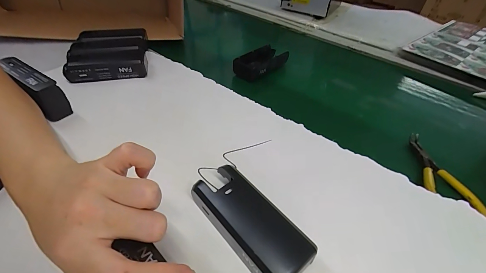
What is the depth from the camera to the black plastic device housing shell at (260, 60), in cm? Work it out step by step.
Edge pixels: (235, 75), (288, 51)
Real size parallel to the image plane ≈ 10.2 cm
Size in pixels = √((288 − 235)² + (75 − 51)²) = 58 px
Focal length ≈ 250 px
Depth = focal length × real size ÷ size in pixels = 250 × 10.2 ÷ 58 = 44.0 cm
